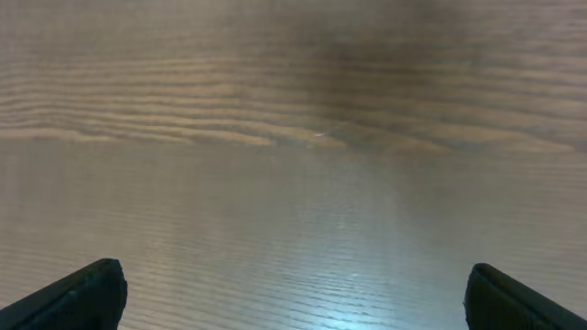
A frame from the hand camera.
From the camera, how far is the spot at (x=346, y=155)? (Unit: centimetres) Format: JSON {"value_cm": 30}
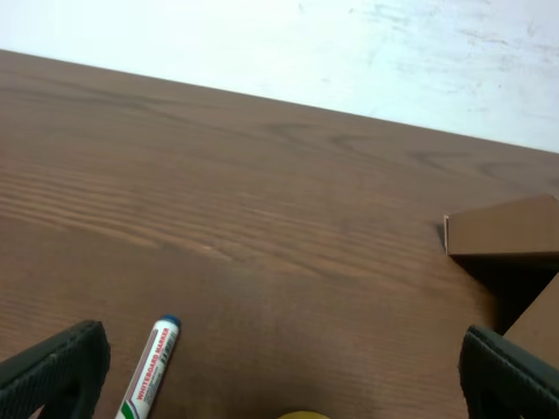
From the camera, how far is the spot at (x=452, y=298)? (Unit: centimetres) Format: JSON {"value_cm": 31}
